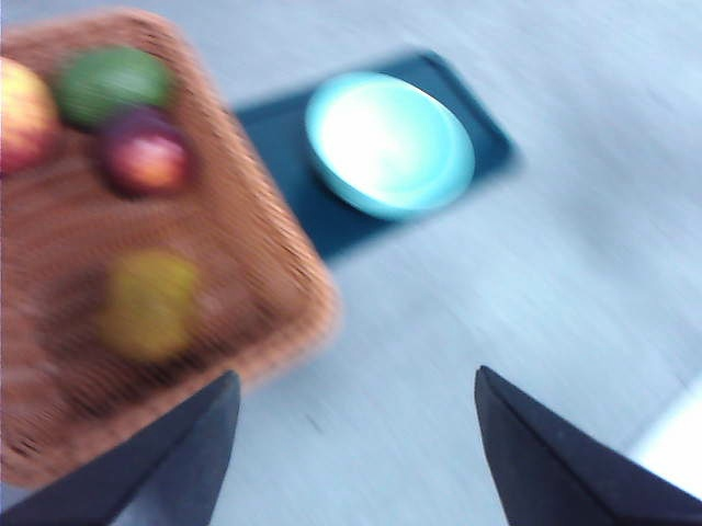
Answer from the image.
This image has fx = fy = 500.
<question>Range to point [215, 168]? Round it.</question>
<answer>about 35 cm</answer>
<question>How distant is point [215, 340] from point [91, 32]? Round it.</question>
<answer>about 24 cm</answer>
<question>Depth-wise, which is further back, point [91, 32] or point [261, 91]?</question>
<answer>point [261, 91]</answer>
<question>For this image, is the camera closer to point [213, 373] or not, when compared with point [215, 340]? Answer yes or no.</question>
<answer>yes</answer>
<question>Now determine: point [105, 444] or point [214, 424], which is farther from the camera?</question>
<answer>point [105, 444]</answer>
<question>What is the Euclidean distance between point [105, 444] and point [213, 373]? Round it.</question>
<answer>about 6 cm</answer>
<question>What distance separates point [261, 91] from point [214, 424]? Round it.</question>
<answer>about 40 cm</answer>
